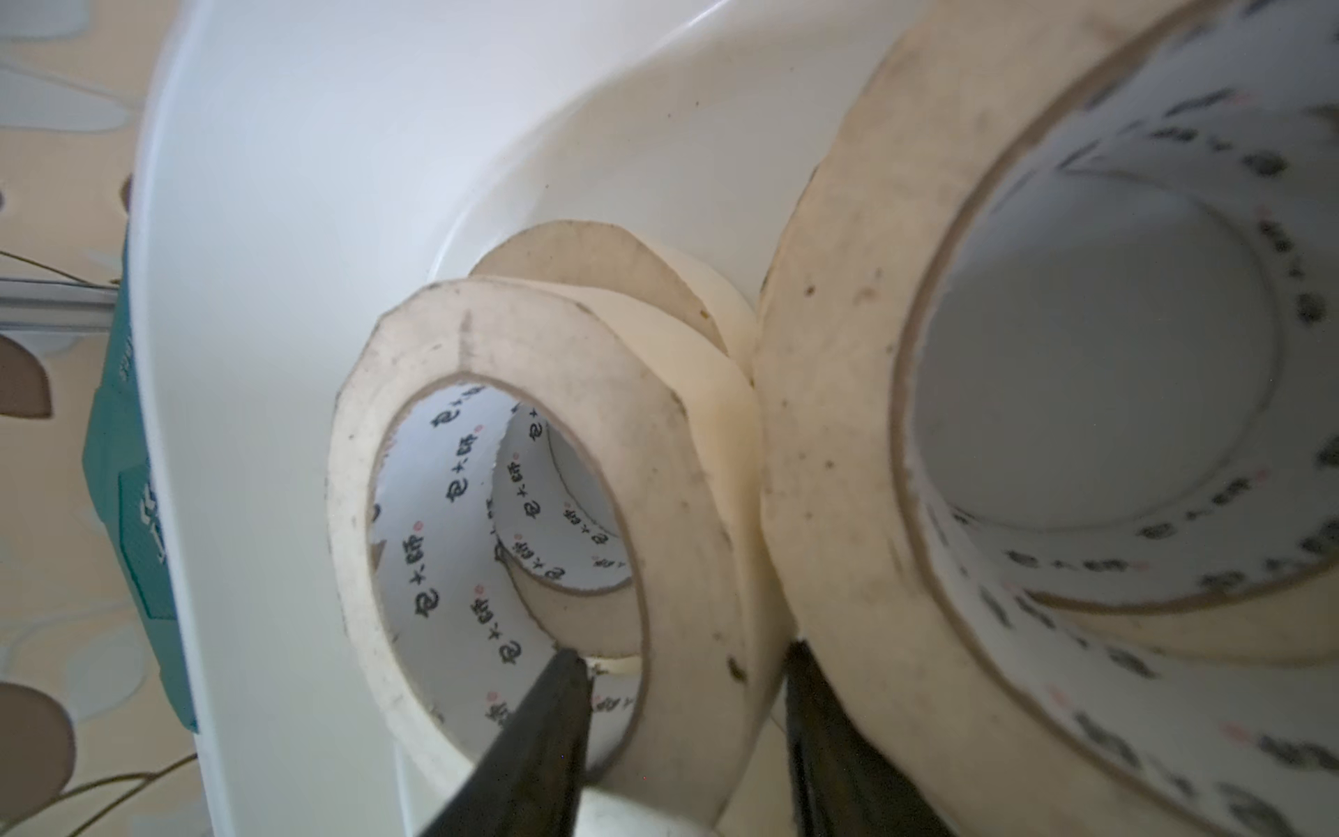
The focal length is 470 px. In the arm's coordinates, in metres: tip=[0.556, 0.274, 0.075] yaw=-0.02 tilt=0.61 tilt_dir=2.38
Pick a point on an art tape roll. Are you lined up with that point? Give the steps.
Art tape roll: pixel (1123, 204)
Going straight down, the gripper lands at: (677, 678)
Offset right in the image ≈ 0.077 m
Offset up in the image ≈ 0.091 m
Image right, in the arm's axes = (cos(yaw), sin(yaw)) = (cos(-0.02), sin(-0.02)) = (1.000, -0.020)
Image up, in the arm's axes = (-sin(yaw), cos(yaw)) = (0.020, 1.000)
Move = offset right × image right + offset up × image up = 0.077 × (1.000, -0.020) + 0.091 × (0.020, 1.000) = (0.079, 0.089) m
New position = tip + move = (0.556, 0.274) + (0.079, 0.089) = (0.635, 0.363) m
Distance to move = √(0.079² + 0.089²) = 0.119 m
Lined up (within 0.02 m)? 0.119 ≥ 0.02, so no
